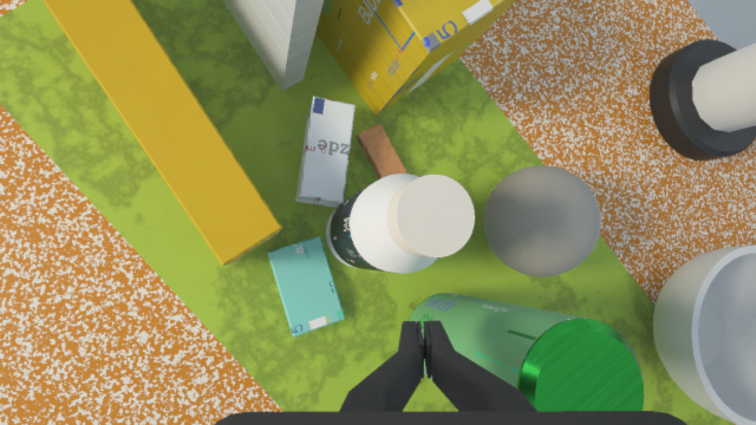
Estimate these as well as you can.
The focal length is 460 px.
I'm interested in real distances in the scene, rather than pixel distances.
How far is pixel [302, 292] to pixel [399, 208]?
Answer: 0.123 metres.
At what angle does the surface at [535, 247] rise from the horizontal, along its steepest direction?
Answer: 48°.
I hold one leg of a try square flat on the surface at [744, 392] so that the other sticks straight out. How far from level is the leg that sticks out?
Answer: 26°.
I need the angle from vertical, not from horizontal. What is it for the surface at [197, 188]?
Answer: 90°.
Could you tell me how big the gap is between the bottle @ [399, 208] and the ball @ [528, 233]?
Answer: 0.047 metres.
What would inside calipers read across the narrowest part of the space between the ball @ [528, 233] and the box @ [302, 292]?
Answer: 0.095 metres.
